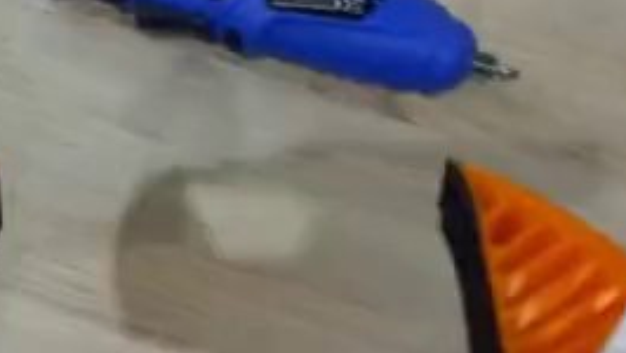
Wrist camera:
From where this photo was taken, how far away is point (617,74)?
It's about 43.0 cm away.
Can you tell how far point (22,220) is from the camera?
Maybe 39.6 cm.
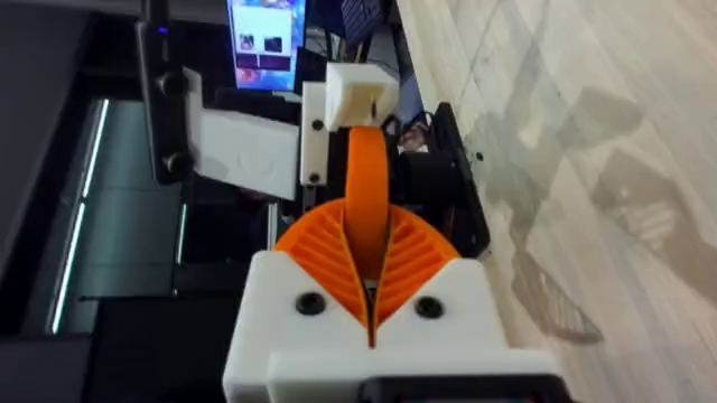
From where this photo was taken, how far away is point (417,281)?
It's about 15.6 cm away.
Can you tell how far point (257,74) is from the camera?
Maybe 247.2 cm.
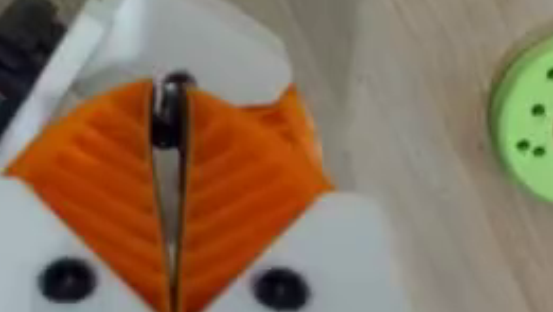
From where this photo was taken, how far away is point (297,122)?
It's about 23.0 cm away.
Can you tell how far point (280,296) is from the camera?
Maybe 12.8 cm.
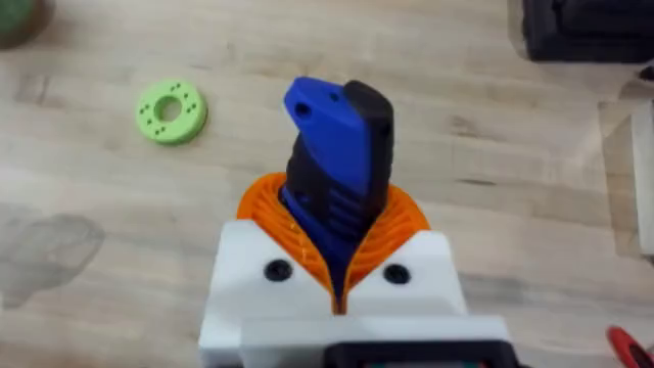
From where this photo was taken, how far away is point (143,260)?
It's about 47.1 cm away.
Can you tell how far point (135,107) is from the camera?
Maybe 54.1 cm.
